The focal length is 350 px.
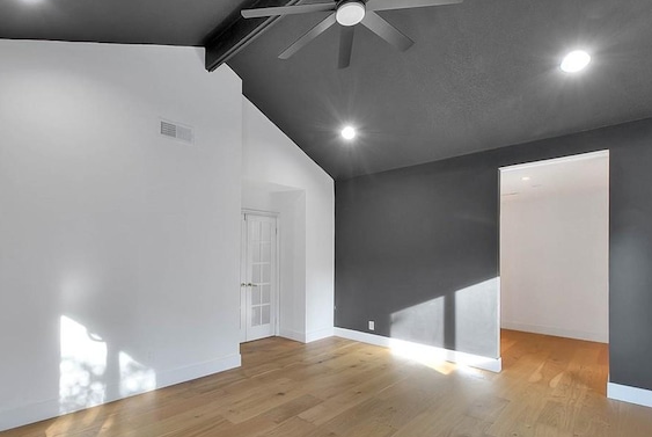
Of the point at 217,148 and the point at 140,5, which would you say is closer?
the point at 140,5

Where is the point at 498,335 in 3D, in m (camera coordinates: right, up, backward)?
(2.10, -1.43, -4.28)

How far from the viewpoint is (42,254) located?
9.37 feet

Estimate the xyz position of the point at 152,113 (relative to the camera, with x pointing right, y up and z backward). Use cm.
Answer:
(-182, 110, -361)

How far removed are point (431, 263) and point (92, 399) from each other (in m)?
4.15

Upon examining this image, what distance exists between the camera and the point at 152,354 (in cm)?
347

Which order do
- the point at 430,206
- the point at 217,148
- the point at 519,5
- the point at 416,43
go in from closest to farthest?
the point at 519,5 < the point at 416,43 < the point at 217,148 < the point at 430,206

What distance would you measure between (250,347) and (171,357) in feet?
5.31

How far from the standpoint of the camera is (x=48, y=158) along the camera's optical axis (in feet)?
9.59

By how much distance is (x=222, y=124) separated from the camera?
421 cm

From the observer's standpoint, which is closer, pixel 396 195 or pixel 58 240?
pixel 58 240

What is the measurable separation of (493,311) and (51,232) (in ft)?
15.5

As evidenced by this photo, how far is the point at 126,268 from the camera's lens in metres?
3.32

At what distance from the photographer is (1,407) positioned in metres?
2.62

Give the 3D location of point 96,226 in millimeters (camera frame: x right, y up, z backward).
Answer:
(-2130, -78, -3163)

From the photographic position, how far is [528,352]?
498 cm

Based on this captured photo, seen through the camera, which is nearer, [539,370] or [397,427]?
[397,427]

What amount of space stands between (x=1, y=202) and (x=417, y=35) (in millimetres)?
3784

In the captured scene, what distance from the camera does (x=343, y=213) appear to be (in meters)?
5.95

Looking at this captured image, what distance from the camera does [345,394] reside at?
11.3 feet

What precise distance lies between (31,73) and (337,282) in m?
4.67

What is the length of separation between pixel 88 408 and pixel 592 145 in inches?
218

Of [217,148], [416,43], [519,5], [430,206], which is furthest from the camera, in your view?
[430,206]
